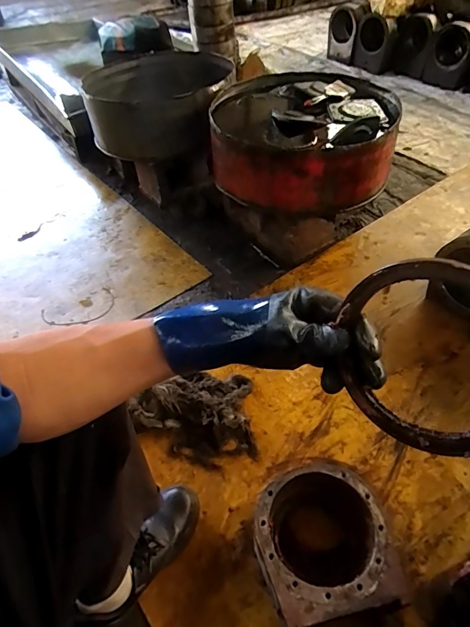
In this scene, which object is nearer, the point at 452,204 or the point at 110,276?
the point at 110,276

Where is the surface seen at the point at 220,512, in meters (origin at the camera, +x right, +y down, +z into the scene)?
(-0.029, 0.390, 0.792)

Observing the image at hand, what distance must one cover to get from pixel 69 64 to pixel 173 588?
2079 millimetres

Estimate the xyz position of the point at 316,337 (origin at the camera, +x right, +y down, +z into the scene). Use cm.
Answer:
(7.3, 2.2, 36.3)

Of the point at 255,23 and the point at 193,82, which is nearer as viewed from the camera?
the point at 193,82

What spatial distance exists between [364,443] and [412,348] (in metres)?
0.315

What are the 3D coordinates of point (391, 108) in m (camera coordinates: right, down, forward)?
(0.454, -0.594, 1.172)

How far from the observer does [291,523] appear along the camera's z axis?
2.517 ft

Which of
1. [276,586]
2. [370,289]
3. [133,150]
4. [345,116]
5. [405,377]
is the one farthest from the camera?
[133,150]

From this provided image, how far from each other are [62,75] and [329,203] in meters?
1.512

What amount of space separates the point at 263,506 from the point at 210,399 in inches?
10.33

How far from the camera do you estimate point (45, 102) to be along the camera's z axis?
1.578m

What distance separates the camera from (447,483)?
2.655 ft

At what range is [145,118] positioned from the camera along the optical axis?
3.972 ft

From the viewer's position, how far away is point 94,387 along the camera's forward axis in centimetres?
38.4

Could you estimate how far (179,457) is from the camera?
858 millimetres

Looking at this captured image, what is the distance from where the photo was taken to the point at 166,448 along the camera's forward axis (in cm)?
86.9

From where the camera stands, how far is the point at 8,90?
71.54 inches

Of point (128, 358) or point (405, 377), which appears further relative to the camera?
point (405, 377)

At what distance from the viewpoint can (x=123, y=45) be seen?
1420 mm

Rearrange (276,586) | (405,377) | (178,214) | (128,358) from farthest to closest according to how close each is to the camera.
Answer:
(178,214)
(405,377)
(276,586)
(128,358)

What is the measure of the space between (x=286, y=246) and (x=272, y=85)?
1.661ft

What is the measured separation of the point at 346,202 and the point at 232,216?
40.8cm
